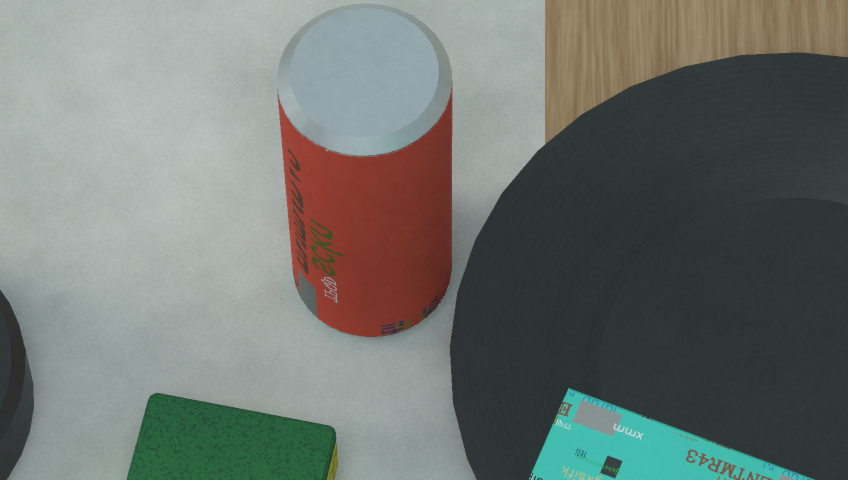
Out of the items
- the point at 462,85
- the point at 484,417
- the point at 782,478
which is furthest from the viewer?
the point at 462,85

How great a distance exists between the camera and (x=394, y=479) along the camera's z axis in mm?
1131

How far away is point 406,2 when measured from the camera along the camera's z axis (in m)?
1.214

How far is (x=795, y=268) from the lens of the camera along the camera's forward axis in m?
1.160

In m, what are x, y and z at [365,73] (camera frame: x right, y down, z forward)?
(-0.018, -0.050, 1.046)

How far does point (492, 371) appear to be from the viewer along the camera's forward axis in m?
1.132

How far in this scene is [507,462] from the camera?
43.96 inches

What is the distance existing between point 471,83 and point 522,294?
9.0 cm

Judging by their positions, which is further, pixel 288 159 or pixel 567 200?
pixel 567 200

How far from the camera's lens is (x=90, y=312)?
1.159m

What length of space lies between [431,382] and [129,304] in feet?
0.344

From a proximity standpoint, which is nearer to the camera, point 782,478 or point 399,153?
point 782,478

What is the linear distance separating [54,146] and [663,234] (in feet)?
0.689

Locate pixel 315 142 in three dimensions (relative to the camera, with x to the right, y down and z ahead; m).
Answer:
(-0.032, -0.029, 1.040)

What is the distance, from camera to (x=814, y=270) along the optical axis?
1.159 metres

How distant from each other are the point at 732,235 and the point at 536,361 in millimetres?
83

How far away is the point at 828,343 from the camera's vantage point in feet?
3.763
